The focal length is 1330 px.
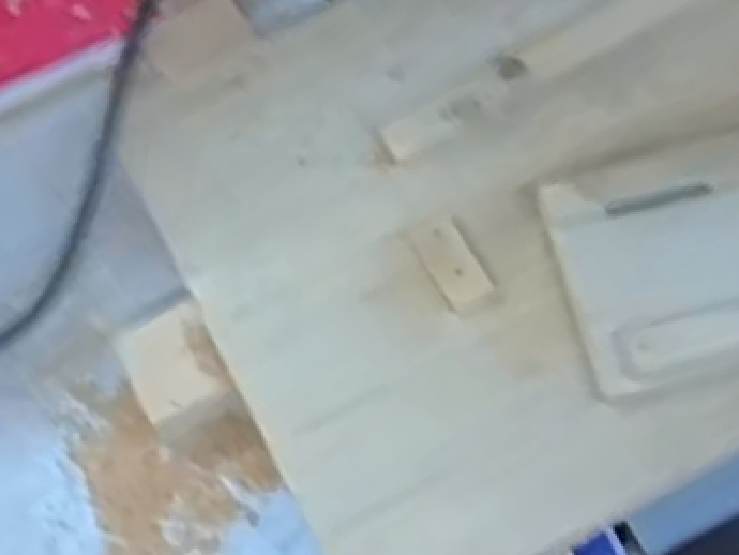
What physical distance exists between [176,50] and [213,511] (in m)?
0.165

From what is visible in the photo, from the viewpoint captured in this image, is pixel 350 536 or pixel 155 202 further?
pixel 155 202

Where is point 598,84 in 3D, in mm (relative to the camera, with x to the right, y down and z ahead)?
(80, -67, 466)

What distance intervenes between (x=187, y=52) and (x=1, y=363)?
131 millimetres

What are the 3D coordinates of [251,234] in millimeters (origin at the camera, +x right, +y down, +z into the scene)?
(-40, -15, 455)

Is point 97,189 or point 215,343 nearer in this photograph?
point 215,343

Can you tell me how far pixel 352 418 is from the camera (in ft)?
1.413

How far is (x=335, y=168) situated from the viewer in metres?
0.461

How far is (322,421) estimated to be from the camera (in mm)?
430

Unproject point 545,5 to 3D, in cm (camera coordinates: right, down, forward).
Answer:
(6.3, -9.8, 48.0)

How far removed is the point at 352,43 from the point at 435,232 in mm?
83

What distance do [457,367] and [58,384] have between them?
144mm

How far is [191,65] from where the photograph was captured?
1.578 feet

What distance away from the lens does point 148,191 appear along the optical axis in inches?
18.28

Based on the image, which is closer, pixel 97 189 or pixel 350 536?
pixel 350 536

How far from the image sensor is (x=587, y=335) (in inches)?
16.96

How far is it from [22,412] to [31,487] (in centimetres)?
2.7

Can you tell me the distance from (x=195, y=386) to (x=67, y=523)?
6.7 cm

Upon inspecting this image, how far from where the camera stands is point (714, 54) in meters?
0.470

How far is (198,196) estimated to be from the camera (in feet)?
1.514

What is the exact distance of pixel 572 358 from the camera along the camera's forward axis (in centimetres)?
43.4
